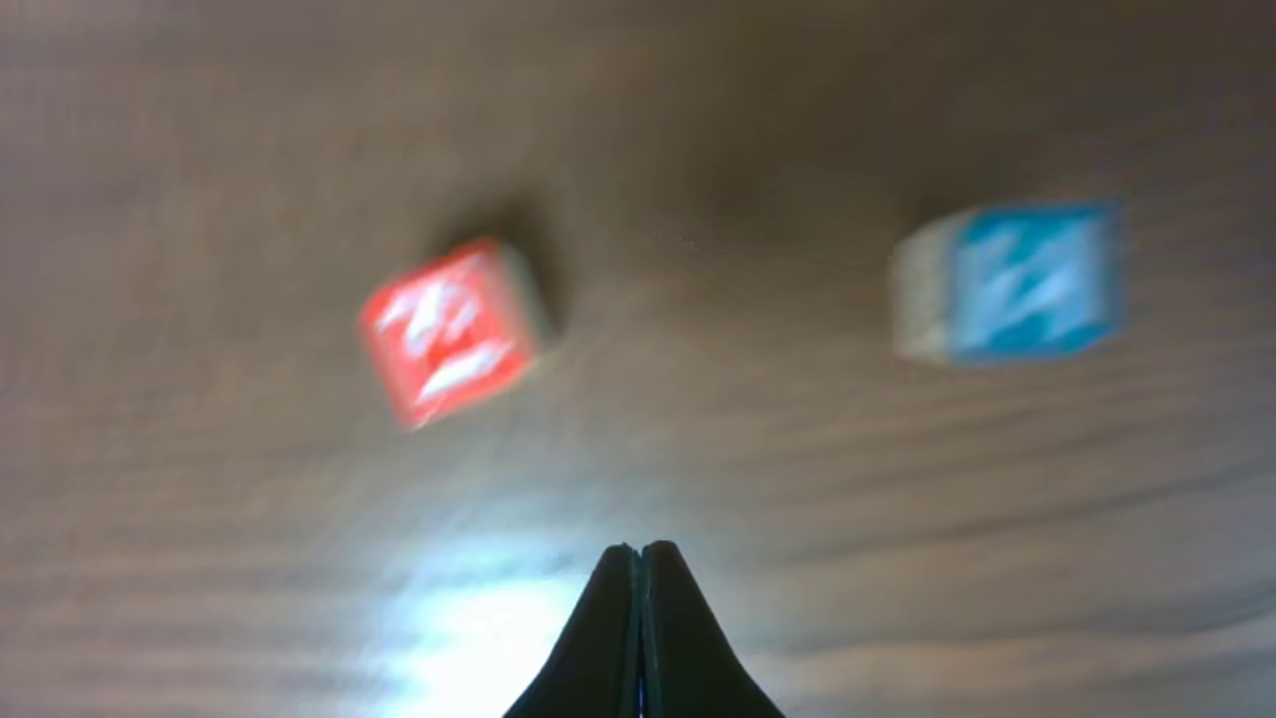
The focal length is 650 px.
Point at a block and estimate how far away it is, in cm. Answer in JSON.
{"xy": [1007, 268], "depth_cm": 13.2}
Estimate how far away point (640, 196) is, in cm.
16.9
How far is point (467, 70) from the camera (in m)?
0.169
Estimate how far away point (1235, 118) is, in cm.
16.1
